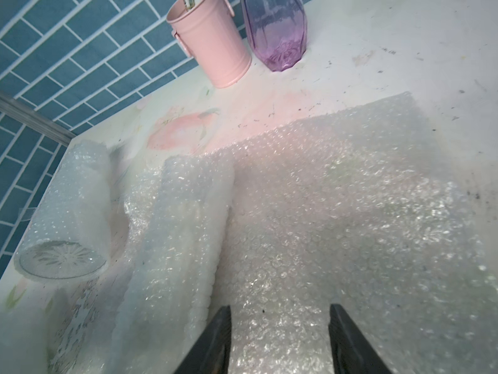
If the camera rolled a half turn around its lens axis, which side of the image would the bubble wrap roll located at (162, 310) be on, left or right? right
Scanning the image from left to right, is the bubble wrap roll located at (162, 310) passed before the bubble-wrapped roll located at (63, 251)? no
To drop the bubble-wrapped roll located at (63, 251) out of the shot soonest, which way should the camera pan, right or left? right
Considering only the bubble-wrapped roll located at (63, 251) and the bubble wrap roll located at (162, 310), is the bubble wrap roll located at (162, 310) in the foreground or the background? the foreground
